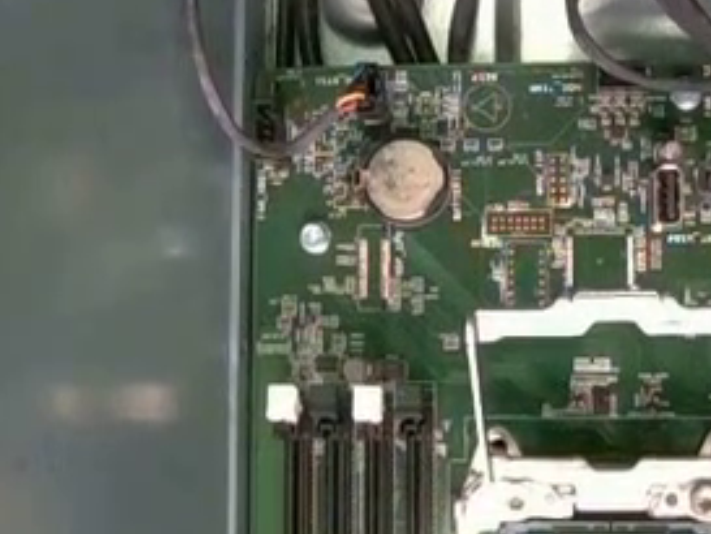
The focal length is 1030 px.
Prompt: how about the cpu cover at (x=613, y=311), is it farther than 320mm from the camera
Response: No.

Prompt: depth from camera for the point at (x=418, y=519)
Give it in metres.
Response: Roughly 0.260m.

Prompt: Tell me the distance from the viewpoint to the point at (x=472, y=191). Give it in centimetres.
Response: 26.1cm or so.

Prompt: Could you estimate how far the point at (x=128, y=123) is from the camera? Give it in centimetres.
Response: 20.7cm, roughly.

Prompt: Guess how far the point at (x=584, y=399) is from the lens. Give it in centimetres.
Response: 25.3cm.

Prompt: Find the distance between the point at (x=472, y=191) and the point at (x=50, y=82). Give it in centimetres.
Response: Around 11.5cm.

